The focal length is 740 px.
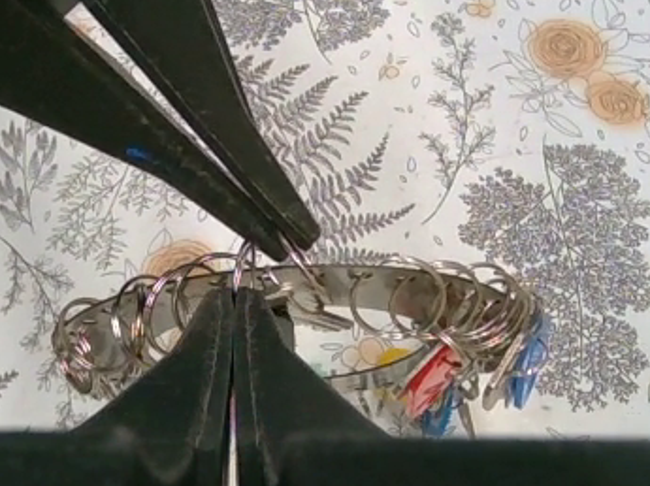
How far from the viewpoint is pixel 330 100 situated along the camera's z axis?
15.78 inches

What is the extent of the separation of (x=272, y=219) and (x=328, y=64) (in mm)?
271

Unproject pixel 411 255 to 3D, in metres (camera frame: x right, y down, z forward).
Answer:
(0.041, 0.006, 0.363)

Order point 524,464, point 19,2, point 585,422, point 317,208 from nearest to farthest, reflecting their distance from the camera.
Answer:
point 524,464
point 19,2
point 585,422
point 317,208

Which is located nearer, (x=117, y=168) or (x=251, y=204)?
(x=251, y=204)

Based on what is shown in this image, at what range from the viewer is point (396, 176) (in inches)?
14.99

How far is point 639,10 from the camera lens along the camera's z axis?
416 millimetres

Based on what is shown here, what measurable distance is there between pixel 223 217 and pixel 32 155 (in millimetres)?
286

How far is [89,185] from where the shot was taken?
386 mm

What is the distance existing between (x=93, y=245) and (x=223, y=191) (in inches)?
9.71

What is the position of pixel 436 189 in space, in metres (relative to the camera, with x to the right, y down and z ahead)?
(0.054, -0.027, 0.377)

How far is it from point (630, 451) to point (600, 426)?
31.5 cm

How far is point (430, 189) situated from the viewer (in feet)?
1.24

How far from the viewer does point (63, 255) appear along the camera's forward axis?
370 mm

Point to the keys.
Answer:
[439,387]

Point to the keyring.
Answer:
(377,296)

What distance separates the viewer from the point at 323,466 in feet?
0.11

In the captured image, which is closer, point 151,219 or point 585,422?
point 585,422

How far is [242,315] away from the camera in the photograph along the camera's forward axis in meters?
0.12
